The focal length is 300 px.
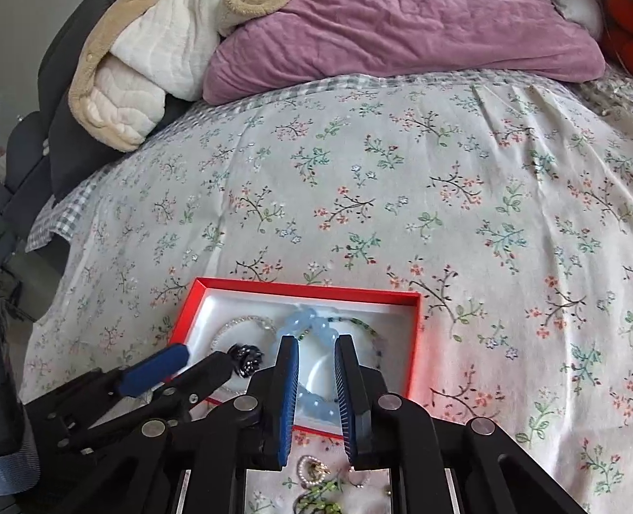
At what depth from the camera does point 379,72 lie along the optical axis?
0.446 metres

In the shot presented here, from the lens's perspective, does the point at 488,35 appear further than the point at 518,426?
Yes

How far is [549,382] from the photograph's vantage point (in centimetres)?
15.4

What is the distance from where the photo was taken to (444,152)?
0.286 meters

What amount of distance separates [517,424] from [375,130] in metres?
0.318

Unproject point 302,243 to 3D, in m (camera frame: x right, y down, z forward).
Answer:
(-0.014, -0.013, 0.296)

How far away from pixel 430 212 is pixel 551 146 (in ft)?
0.545

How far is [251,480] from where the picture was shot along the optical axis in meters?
0.176

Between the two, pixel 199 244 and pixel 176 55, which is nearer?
pixel 199 244

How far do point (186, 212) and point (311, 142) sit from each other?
189mm

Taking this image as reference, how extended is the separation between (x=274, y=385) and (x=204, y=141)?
44.8 cm

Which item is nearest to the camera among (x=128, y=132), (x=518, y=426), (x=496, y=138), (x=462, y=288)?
(x=518, y=426)

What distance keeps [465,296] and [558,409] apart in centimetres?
11.8

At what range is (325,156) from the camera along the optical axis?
1.077ft

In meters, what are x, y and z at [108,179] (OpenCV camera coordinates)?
(-0.489, -0.186, 0.581)

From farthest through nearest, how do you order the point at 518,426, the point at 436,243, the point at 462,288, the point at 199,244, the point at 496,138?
the point at 199,244 > the point at 496,138 > the point at 436,243 > the point at 462,288 > the point at 518,426

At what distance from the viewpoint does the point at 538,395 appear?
152 millimetres

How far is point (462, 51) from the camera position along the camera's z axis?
0.377 meters

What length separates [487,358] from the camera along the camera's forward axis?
0.607ft

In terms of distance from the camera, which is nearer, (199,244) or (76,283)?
(199,244)

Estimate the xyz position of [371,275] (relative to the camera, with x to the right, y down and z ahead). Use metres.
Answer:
(0.045, 0.015, 0.250)

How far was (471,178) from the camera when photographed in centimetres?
26.7

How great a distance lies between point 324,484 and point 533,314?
7.75 inches
